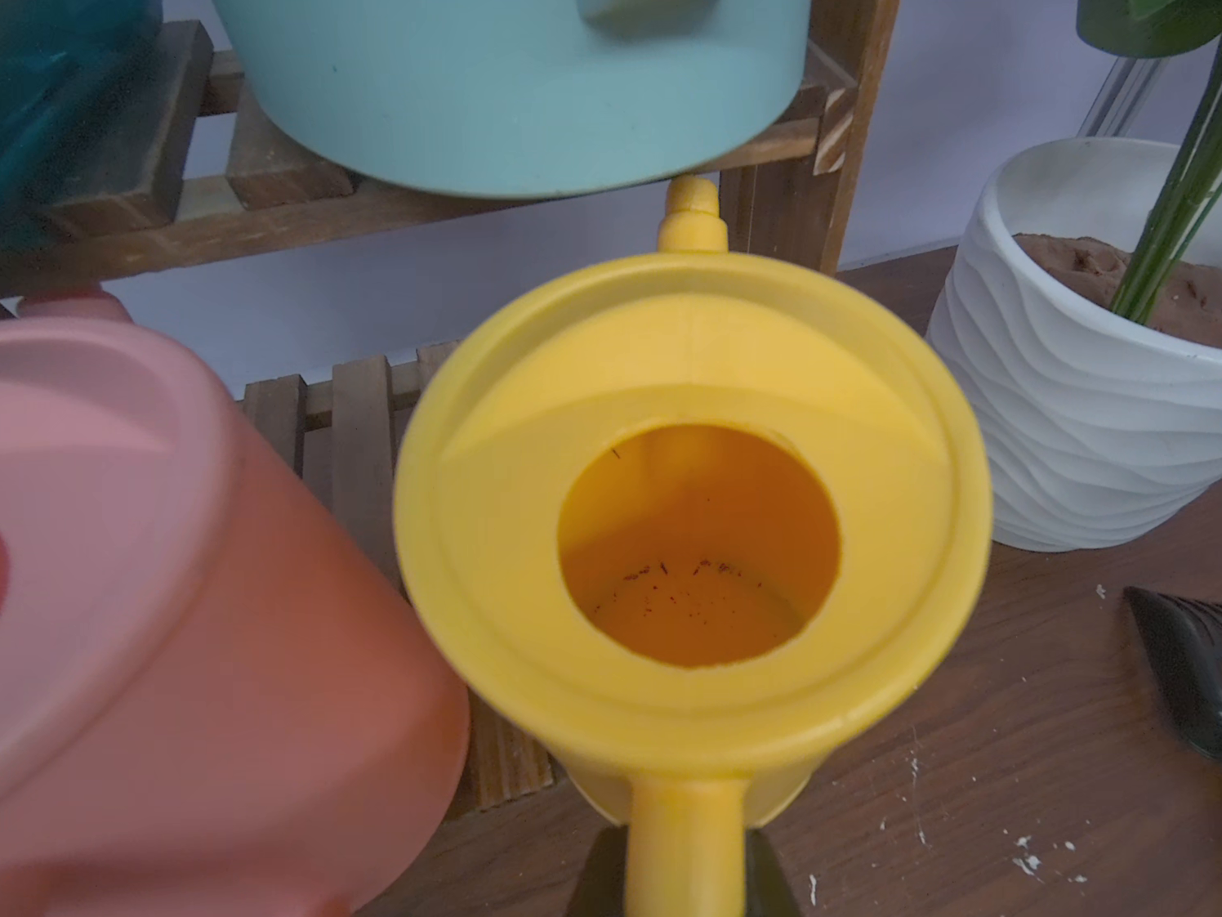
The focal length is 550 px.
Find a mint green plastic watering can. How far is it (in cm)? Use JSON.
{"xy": [473, 95], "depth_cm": 11.0}
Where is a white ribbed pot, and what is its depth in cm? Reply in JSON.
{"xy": [1121, 415], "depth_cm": 27.4}
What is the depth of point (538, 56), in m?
0.107
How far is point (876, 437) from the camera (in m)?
0.098
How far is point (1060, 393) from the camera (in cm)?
28.7
